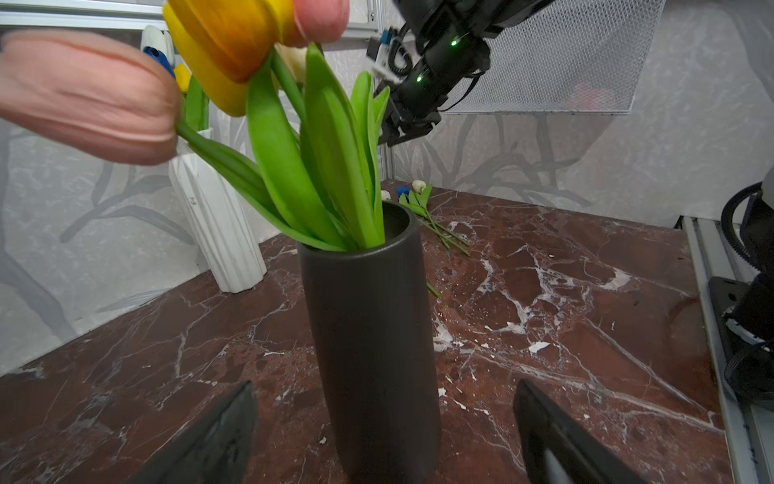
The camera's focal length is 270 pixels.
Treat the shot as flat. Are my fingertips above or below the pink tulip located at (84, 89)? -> Below.
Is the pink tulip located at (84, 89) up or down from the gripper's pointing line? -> up
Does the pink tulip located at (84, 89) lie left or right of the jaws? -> left
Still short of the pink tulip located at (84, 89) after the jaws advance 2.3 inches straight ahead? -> No.
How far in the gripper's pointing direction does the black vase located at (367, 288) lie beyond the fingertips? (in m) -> 0.058
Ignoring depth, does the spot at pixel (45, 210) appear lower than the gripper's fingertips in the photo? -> No.
